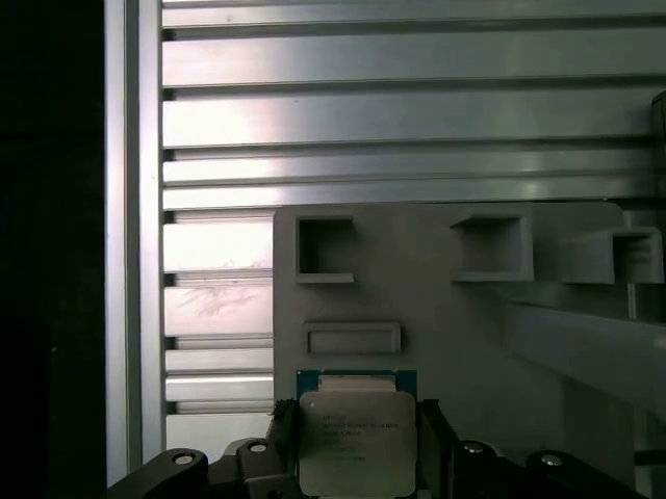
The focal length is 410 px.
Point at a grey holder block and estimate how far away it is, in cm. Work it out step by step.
Pixel: (622, 254)
Endpoints: (613, 229), (613, 283)
Size in pixels = 283 - 229 = 54 px
Physical size ≈ 2.8 cm
Distance from the camera = focal length × physical size / size in pixels = 410 × 2.8 / 54 = 21.3 cm
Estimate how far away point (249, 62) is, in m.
0.27
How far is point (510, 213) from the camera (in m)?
0.22
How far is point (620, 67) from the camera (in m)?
0.26
